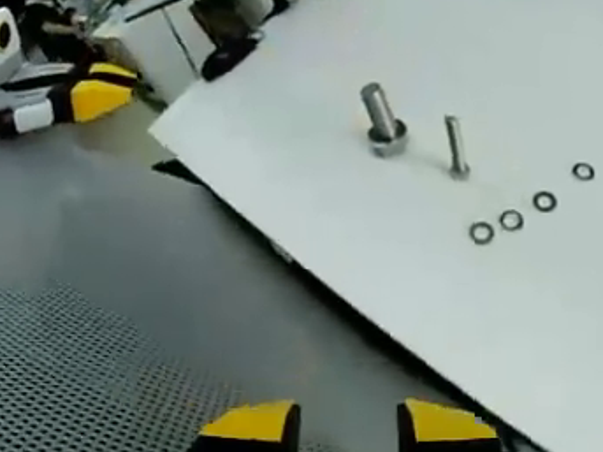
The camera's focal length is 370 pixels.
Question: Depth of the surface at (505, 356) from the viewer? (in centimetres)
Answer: Estimated at 19.7 centimetres.

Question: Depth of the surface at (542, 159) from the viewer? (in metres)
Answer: 0.255 metres or so.

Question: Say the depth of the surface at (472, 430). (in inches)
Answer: 3.2 inches from the camera.

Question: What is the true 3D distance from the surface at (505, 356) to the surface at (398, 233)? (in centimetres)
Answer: Just about 12.5 centimetres.

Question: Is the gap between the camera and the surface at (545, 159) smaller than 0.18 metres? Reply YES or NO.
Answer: NO

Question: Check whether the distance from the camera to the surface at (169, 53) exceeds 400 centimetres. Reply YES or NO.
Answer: NO

